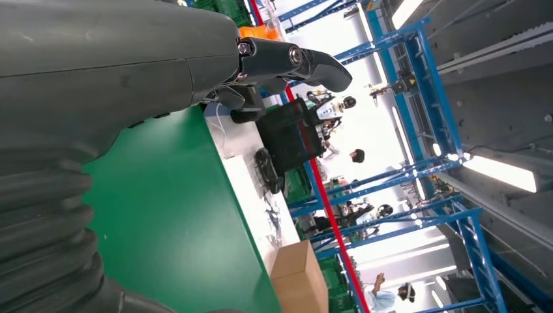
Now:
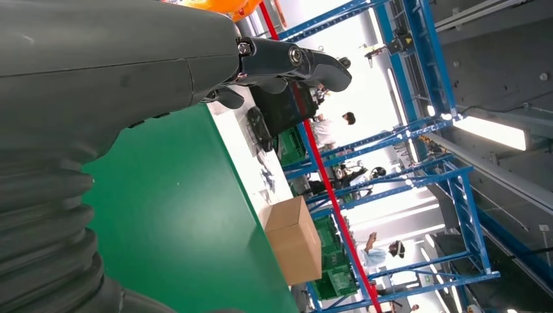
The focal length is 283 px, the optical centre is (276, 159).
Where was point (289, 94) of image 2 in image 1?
[295, 131]
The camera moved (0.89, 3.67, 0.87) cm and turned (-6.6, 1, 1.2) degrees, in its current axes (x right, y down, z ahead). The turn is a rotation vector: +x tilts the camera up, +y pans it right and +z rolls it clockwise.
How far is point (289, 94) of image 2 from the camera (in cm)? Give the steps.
Match in image 1: (295, 131)
Lens distortion: small
Without the rotation = (295, 131) rotated by (6.6, -1, -1.2) degrees = (289, 97)
Disparity in y = 97 - 94 = 3 px, too small to triangulate
Depth by eye ≈ 201.5 cm
